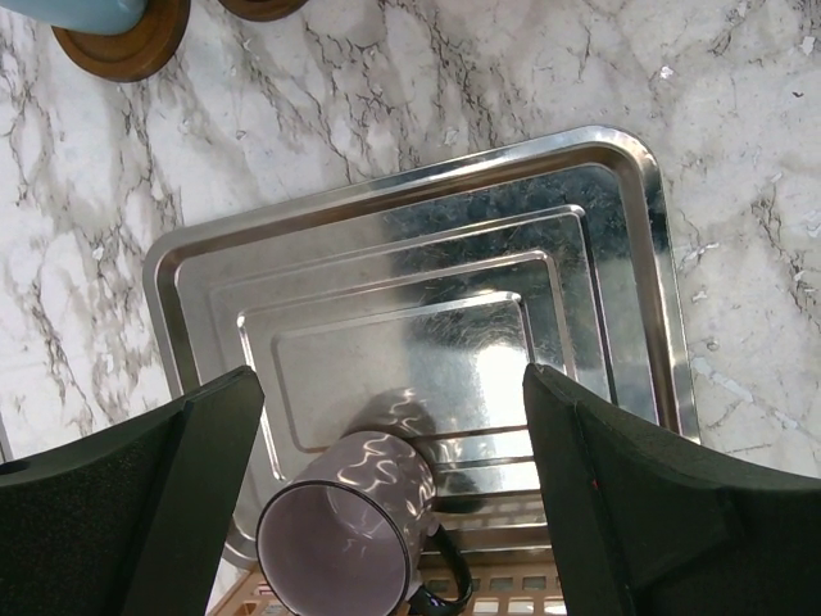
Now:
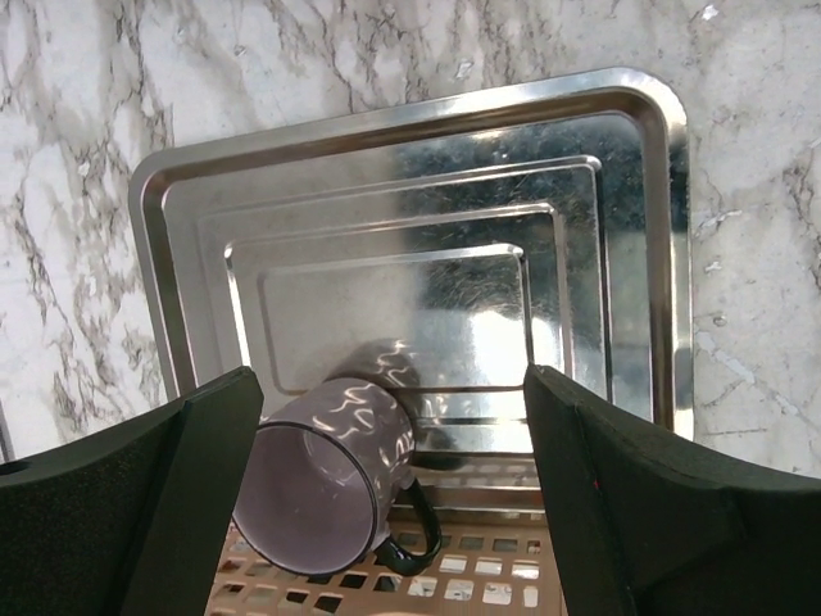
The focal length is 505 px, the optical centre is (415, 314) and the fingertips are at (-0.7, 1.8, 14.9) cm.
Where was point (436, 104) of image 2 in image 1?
[428, 169]
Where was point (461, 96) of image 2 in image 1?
[450, 161]
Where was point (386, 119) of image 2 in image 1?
[383, 187]
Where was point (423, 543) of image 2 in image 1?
[454, 589]
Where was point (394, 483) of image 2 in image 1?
[421, 530]
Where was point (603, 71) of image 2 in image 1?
[578, 129]
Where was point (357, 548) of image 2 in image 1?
[392, 600]
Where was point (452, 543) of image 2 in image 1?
[482, 586]
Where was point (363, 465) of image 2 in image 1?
[392, 516]
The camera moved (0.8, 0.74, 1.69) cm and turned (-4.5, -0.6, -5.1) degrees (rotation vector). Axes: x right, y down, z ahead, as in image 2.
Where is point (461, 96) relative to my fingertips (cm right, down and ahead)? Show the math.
Same point in image 1: (450, 161)
Lens distortion: small
Corrected for the turn = (450, 161) rotated by (4.5, 0.6, 5.1) degrees = (472, 121)
Shift in y = 121 − 96 = 25 px
Pixels from centre = 121 − 314 = -193 px
Depth = (focal length × move down − pixels from centre × move ahead) / shift = (505 × 0.74 − (-193) × 1.69) / 25 = (373.7 − (-326.17)) / 25 = 699.87 / 25 = 28.0 cm
Right of the camera = (x − centre x) × depth / focal length = (461 − 415) × 28.0 / 505 = 2.6 cm
Down from the camera = (y − centre y) × depth / focal length = (96 − 314) × 28.0 / 505 = -12.1 cm
From the fingertips = (right, down, depth) − fingertips = (2.6, -12.1, 28.0) − (-0.7, 1.8, 14.9) = (3.3, -13.9, 13.1) cm
Between the fingers? no
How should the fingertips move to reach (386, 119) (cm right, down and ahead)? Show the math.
Same point in image 1: (383, 187)
Lens distortion: small
Corrected for the turn = (383, 187) rotated by (4.5, 0.6, 5.1) degrees = (401, 142)
Shift in y = 142 − 119 = 23 px
Pixels from centre = 142 − 314 = -172 px
Depth = (focal length × move down − pixels from centre × move ahead) / shift = (505 × 0.74 − (-172) × 1.69) / 23 = (373.7 − (-290.68)) / 23 = 664.38 / 23 = 28.9 cm
Right of the camera = (x − centre x) × depth / focal length = (386 − 415) × 28.9 / 505 = -1.7 cm
Down from the camera = (y − centre y) × depth / focal length = (119 − 314) × 28.9 / 505 = -11.2 cm
From the fingertips = (right, down, depth) − fingertips = (-1.7, -11.2, 28.9) − (-0.7, 1.8, 14.9) = (-1.0, -13.0, 14.0) cm
Between the fingers? no
